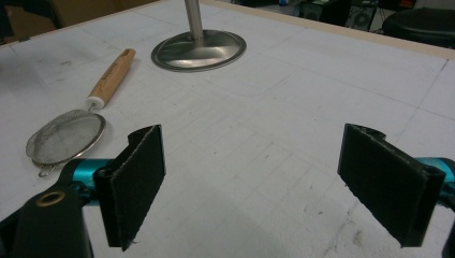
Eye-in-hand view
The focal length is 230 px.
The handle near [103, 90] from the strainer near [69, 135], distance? 6.5 centimetres
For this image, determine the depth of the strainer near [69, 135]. 22.8 centimetres
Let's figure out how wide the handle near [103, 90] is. 2.1 centimetres
